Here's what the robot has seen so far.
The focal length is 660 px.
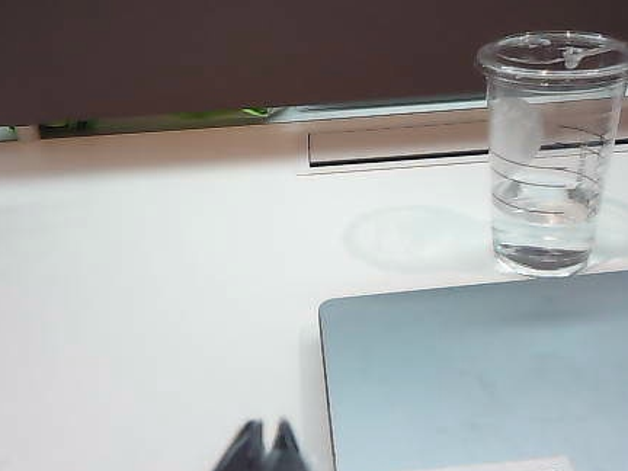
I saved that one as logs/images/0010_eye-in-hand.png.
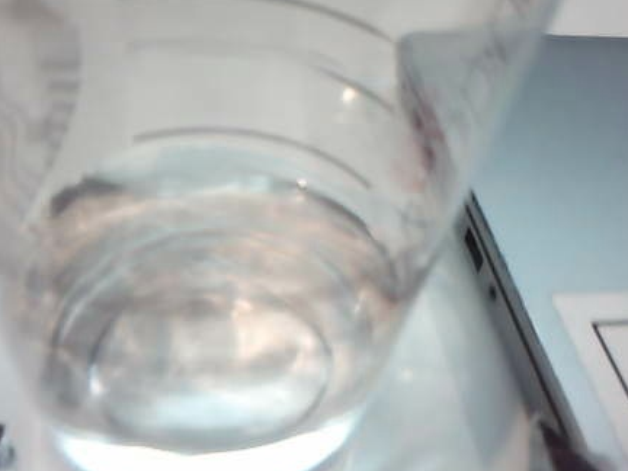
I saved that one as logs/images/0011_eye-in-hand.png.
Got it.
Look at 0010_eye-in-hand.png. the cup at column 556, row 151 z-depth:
394 millimeters
